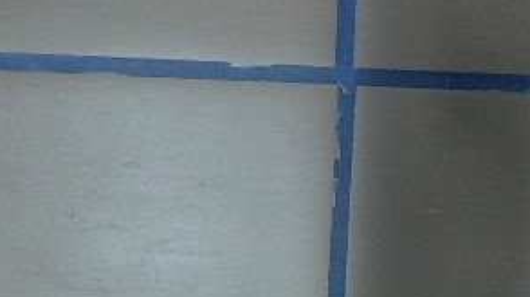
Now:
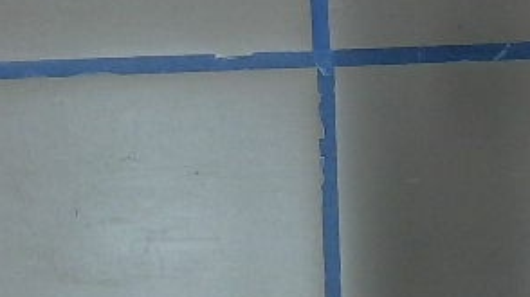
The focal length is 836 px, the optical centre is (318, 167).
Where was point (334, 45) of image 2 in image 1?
[358, 63]
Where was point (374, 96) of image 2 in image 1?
[395, 119]
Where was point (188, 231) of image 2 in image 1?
[188, 244]
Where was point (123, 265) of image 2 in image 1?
[117, 274]
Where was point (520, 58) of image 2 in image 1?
out of view
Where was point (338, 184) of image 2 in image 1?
[349, 208]
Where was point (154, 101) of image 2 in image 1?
[162, 106]
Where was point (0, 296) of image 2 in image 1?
out of view
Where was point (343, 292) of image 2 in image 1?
out of view
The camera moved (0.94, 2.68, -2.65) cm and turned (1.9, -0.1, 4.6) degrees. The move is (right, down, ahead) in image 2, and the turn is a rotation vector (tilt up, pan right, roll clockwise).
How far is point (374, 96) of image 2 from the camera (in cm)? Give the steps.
Same point in image 1: (395, 119)
Lens distortion: small
Corrected for the turn = (395, 119) rotated by (-1.9, 0.1, -4.6) degrees = (393, 141)
Parallax in y = 141 - 96 = 45 px
Pixels from centre = 141 - 167 = -26 px
Depth = (focal length * move down - pixels from centre * move ahead) / parallax = (836 * 2.68 - (-26) * (-2.65)) / 45 = (2240.48 - 68.9) / 45 = 2171.58 / 45 = 48.3 cm
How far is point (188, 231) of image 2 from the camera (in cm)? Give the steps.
Same point in image 1: (188, 244)
Lens distortion: small
Corrected for the turn = (188, 244) rotated by (-1.9, 0.1, -4.6) degrees = (197, 282)
Parallax in y = 282 - 231 = 51 px
Pixels from centre = 282 - 167 = 115 px
Depth = (focal length * move down - pixels from centre * move ahead) / parallax = (836 * 2.68 - 115 * (-2.65)) / 51 = (2240.48 - (-304.75)) / 51 = 2545.23 / 51 = 49.9 cm
